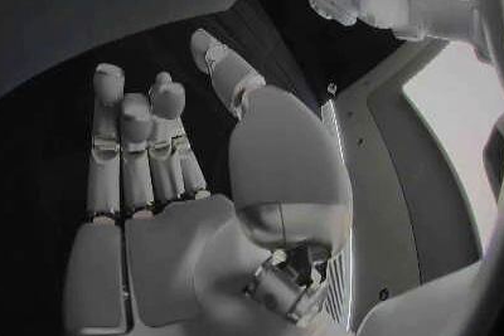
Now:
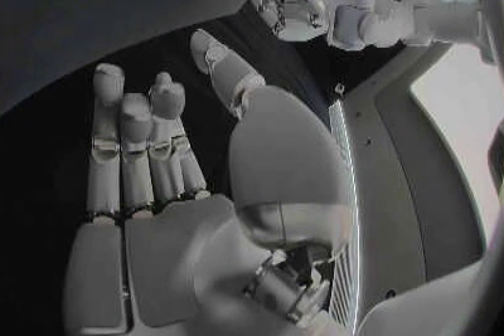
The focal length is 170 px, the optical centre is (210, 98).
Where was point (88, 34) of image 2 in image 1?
[70, 26]
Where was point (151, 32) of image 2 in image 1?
[137, 25]
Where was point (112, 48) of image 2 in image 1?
[96, 41]
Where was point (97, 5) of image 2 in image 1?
out of view
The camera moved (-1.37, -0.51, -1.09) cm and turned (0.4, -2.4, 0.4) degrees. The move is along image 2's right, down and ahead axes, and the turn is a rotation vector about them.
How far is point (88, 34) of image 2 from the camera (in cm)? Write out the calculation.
Match in image 1: (70, 26)
Lens distortion: too large to triangulate
Depth ~ 20.8 cm
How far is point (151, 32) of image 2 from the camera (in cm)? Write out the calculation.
Match in image 1: (137, 25)
Lens distortion: too large to triangulate
Depth ~ 36.3 cm
